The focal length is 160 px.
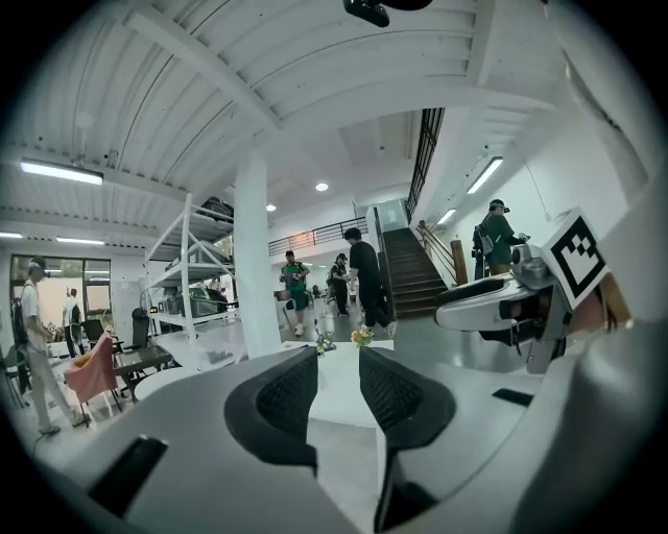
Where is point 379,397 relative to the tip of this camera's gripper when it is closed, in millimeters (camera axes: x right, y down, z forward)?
(19, 26, -30)

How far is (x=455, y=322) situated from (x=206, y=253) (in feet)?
5.39

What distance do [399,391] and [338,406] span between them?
0.53 m

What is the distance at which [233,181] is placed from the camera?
1.67 meters

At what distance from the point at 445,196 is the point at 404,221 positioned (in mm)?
2477

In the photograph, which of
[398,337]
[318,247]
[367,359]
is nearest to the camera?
[367,359]

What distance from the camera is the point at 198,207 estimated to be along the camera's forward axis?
993 millimetres

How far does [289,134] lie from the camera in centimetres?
126.2

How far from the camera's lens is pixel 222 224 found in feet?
4.23

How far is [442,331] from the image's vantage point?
72.28 inches

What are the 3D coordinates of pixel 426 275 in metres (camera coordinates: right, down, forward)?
(2.060, 0.129, 3.320)

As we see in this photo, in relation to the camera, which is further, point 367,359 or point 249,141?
point 249,141

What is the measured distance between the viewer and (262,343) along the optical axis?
1206mm

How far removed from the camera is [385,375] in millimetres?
77

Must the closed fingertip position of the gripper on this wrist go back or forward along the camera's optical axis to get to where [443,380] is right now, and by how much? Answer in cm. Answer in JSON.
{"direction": "back", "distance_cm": 5.3}

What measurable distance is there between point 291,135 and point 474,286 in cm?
188.1

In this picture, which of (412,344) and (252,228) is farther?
(412,344)

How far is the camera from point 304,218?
7018 millimetres

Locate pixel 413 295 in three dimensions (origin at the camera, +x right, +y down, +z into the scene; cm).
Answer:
(158.1, 51.9, 300.3)

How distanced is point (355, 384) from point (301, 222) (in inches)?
285.28

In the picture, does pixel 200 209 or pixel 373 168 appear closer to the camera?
pixel 200 209

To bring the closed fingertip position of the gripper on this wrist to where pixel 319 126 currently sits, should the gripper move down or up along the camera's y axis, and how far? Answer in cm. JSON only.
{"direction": "up", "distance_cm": 144.2}

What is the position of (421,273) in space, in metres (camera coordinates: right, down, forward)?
(1.987, 0.084, 3.431)

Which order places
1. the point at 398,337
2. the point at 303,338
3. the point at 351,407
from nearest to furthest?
the point at 351,407, the point at 398,337, the point at 303,338

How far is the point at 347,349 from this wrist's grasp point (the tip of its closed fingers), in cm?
86.9

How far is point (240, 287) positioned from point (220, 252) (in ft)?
1.37

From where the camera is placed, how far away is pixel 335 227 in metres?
6.54
